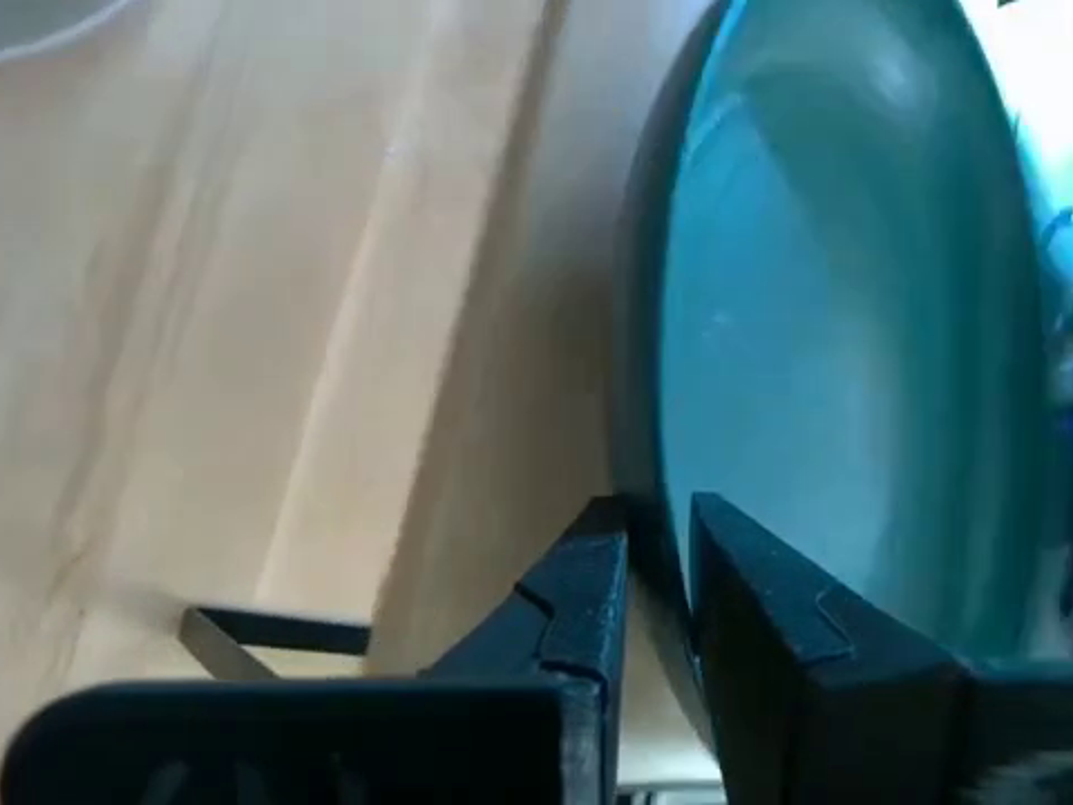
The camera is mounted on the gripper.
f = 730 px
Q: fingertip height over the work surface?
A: 19 centimetres
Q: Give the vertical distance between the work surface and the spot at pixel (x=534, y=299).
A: 15 centimetres
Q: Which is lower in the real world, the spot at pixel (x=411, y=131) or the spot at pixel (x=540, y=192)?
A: The spot at pixel (x=411, y=131)
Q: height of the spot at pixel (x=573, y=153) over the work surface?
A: 15 centimetres
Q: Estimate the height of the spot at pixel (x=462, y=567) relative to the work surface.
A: 15 centimetres
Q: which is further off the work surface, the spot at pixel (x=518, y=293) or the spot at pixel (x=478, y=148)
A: The spot at pixel (x=518, y=293)
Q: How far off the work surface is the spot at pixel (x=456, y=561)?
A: 15 centimetres
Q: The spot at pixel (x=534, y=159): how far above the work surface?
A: 15 centimetres
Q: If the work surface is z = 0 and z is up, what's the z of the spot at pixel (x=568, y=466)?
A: 15 centimetres
